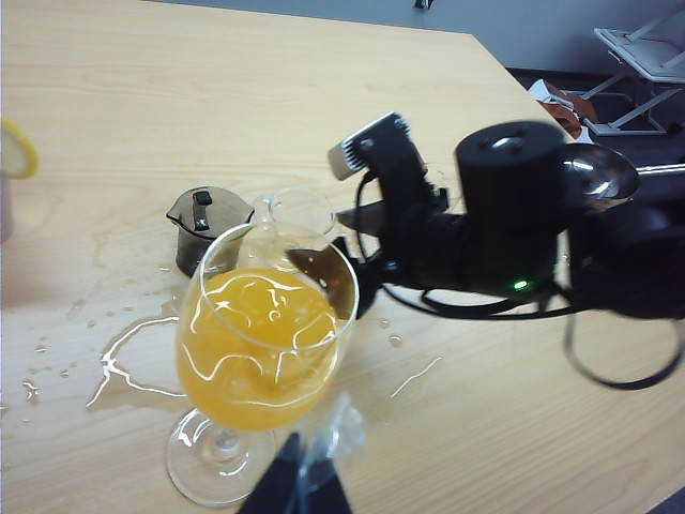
Question: Is the lemon slice on the left or right of the gripper as seen in the photo?
Answer: left

Question: How far must the end effector move forward until its tips are level with the lemon slice? In centimeters, please.
Answer: 24.6

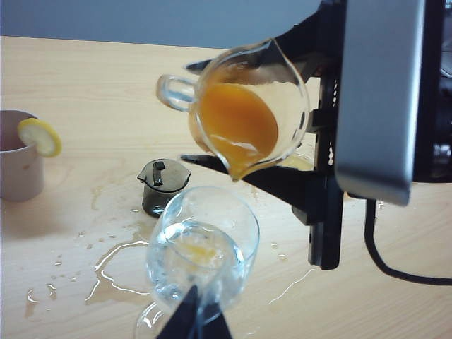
Question: Is the lemon slice seen at (37, 132) on the left or right of the gripper as seen in the photo?
Answer: left

Question: How far must the end effector move forward until its tips are level with the lemon slice seen at (37, 132)? In centimeters, please.
Answer: 25.2

